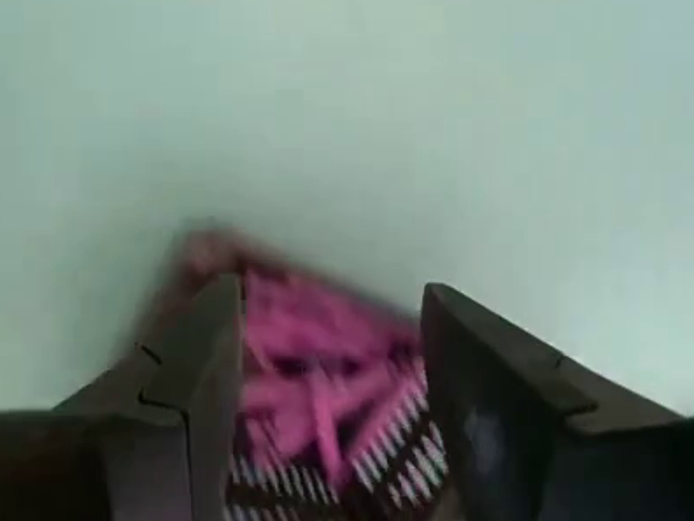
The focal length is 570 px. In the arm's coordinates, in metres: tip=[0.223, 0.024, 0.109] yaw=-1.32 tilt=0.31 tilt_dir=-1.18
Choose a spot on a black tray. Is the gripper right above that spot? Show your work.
Black tray: pixel (410, 458)
Where the gripper would land: (220, 171)
Error right in the picture ≈ 0.070 m
Error up in the picture ≈ -0.122 m
Picture right, in the arm's axes = (cos(yaw), sin(yaw)) = (cos(-1.32), sin(-1.32)) = (0.248, -0.969)
Picture up, in the arm's axes = (-sin(yaw), cos(yaw)) = (0.969, 0.248)
Move = error right × picture right + error up × picture up = 0.070 × (0.248, -0.969) + (-0.122) × (0.969, 0.248) = (-0.101, -0.098) m
New position = tip + move = (0.223, 0.024) + (-0.101, -0.098) = (0.122, -0.074) m
Distance to move = √((-0.101)² + (-0.098)²) = 0.141 m
Lined up (within 0.02 m)? 0.141 ≥ 0.02, so no
